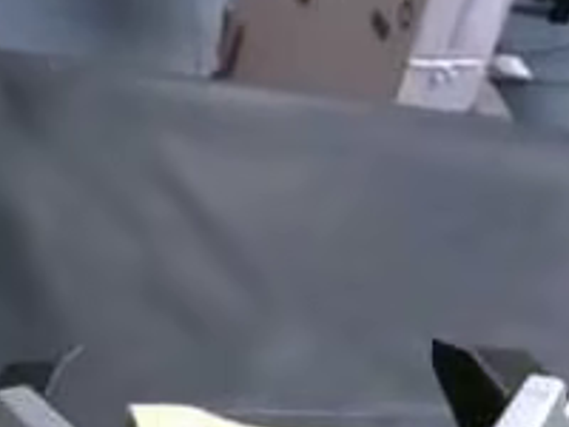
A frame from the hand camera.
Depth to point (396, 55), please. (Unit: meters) 1.160
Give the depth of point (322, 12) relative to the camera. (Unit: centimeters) 137.9
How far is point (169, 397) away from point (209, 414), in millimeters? 15
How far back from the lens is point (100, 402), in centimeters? 25.5
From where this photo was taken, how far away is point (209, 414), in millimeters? 253
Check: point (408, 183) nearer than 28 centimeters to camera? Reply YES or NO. NO
